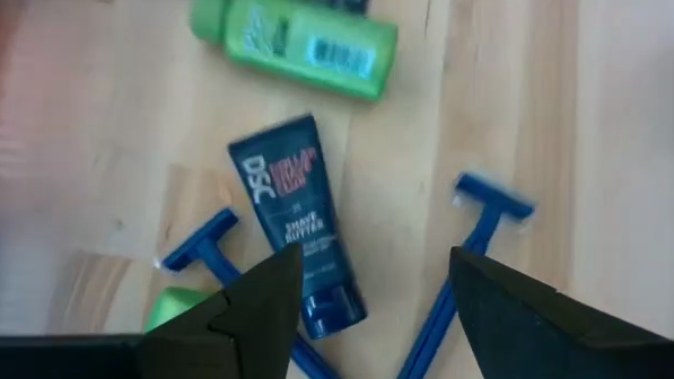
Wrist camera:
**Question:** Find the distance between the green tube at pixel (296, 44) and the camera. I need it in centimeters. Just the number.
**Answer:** 16.9

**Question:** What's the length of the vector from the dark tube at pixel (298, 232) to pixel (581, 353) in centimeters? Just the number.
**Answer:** 12.9

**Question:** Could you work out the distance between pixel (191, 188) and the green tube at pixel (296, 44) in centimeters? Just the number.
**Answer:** 8.7

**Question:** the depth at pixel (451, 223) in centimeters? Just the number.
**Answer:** 19.3

